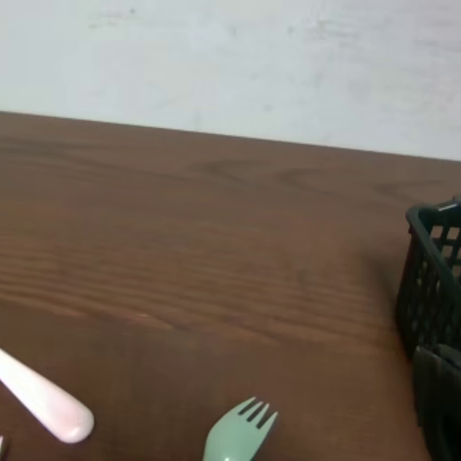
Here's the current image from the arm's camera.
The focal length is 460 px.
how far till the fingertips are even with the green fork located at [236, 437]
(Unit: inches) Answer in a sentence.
Looking down the gripper's axis, the fingertips are behind the green fork located at [236, 437] by 3.8 in.
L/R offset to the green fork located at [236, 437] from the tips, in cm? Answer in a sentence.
The lateral shift required before the jaws line up with the green fork located at [236, 437] is 2.4 cm to the right.
